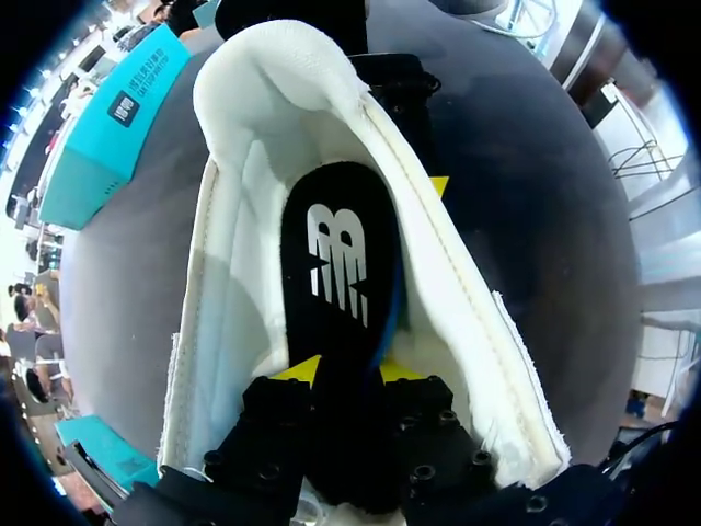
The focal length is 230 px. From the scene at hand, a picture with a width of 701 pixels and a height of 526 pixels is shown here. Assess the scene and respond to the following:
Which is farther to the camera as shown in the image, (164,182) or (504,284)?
(164,182)

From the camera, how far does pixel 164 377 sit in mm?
157

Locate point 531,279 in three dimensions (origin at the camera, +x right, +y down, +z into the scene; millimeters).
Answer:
(132, 8, 129)

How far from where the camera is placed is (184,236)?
0.17 m

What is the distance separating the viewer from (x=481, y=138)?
0.482 ft

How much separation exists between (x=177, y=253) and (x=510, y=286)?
0.887ft

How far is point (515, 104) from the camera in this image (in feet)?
0.48

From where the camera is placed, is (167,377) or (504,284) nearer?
(504,284)

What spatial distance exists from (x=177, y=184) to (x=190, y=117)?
0.11 meters

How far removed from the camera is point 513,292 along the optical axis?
131 mm

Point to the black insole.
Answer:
(334, 264)

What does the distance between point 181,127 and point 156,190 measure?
9.2cm

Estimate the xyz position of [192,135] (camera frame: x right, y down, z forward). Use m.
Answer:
(-0.182, -0.154, 0.190)

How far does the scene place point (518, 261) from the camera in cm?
13.2

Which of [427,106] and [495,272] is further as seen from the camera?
[427,106]

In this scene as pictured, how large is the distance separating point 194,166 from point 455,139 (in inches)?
9.58

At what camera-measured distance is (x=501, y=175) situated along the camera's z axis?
5.56 inches

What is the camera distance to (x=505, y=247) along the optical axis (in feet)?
0.44
